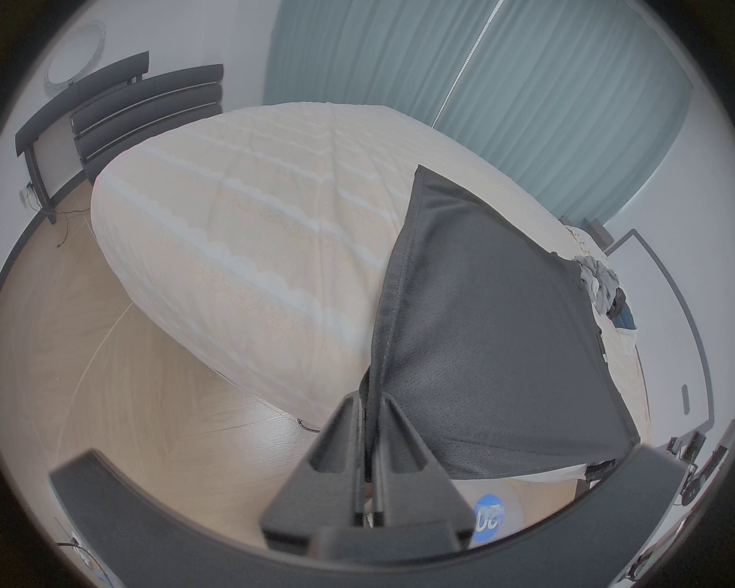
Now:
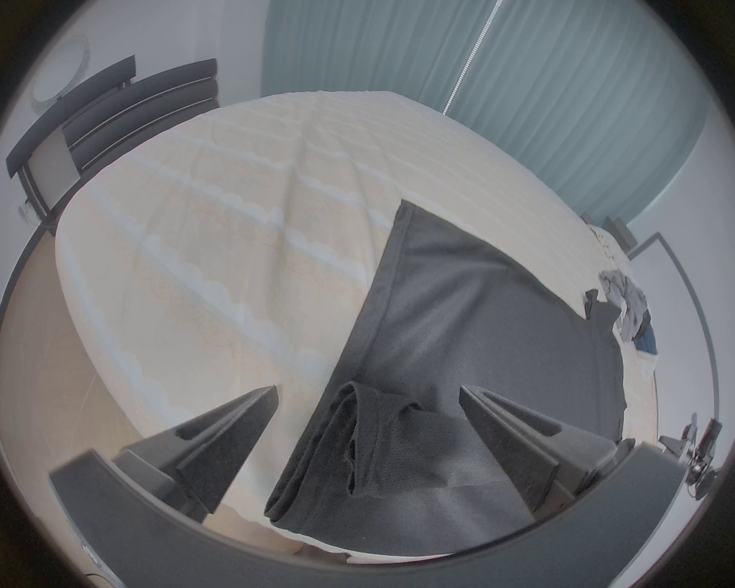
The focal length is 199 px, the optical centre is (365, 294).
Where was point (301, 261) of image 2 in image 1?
[352, 205]
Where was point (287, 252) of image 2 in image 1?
[342, 199]
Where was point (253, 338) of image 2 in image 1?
[330, 238]
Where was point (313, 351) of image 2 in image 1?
[369, 249]
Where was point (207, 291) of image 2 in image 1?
[291, 213]
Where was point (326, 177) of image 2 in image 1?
[356, 164]
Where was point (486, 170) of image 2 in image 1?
[469, 172]
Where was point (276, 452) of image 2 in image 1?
[351, 305]
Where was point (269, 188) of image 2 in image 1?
[319, 165]
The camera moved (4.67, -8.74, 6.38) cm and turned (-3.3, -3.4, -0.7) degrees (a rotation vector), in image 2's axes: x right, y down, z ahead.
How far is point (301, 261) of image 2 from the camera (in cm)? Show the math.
Match in image 1: (352, 205)
Lens distortion: small
With the camera's turn undone = (352, 205) rotated by (3.3, 3.4, 0.7) degrees = (365, 191)
Shift in y = 191 - 261 = -70 px
Pixels from centre = 191 - 294 = -103 px
Depth = (focal length * move down - pixels from centre * move ahead) / shift = (199 * (-8.74) - (-103) * 6.38) / (-70) = (-1739.26 - (-657.14)) / (-70) = -1082.12 / (-70) = 15.5 cm
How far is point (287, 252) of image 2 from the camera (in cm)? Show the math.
Match in image 1: (342, 199)
Lens distortion: small
With the camera's turn undone = (342, 199) rotated by (3.3, 3.4, 0.7) degrees = (355, 185)
Shift in x = 355 - 287 = 68 px
Pixels from centre = 355 - 365 = -10 px
Depth = (focal length * move right - pixels from centre * move ahead) / shift = (199 * 4.67 - (-10) * 6.38) / 68 = (929.33 - (-63.8)) / 68 = 993.13 / 68 = 14.6 cm
